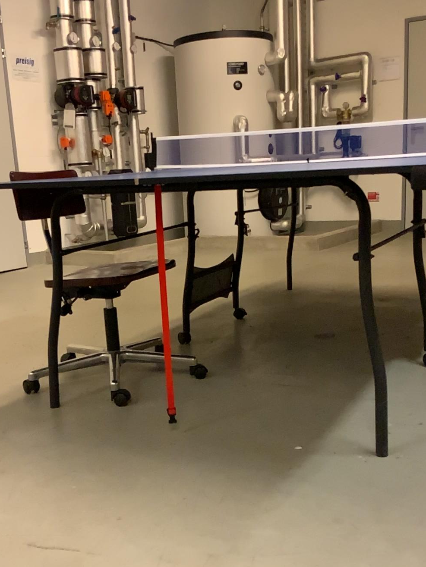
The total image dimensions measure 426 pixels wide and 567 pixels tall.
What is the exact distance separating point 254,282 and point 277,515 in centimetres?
282

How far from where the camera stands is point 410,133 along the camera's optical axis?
8.66 feet

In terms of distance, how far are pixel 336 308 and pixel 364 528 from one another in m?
2.23

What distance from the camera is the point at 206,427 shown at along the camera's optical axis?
2047 millimetres

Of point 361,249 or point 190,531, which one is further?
point 361,249

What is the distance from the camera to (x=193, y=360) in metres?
2.74

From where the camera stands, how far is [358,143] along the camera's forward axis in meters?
2.62

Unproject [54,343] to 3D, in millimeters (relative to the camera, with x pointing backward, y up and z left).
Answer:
(-2291, -202, 531)

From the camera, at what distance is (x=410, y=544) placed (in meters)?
1.36

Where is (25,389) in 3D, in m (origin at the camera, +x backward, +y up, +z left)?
(-2.44, -0.38, 0.67)

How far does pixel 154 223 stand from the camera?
2519 mm

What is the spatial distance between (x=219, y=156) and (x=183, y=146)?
23 centimetres

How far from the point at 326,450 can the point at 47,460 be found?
2.50 feet

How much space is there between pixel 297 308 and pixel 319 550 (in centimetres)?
230

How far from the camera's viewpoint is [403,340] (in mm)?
2895

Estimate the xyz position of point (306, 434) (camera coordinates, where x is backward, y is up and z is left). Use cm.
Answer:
(-196, -44, -27)

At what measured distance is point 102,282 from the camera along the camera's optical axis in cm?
243

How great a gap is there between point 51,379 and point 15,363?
0.63 meters

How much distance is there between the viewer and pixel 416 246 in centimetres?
254
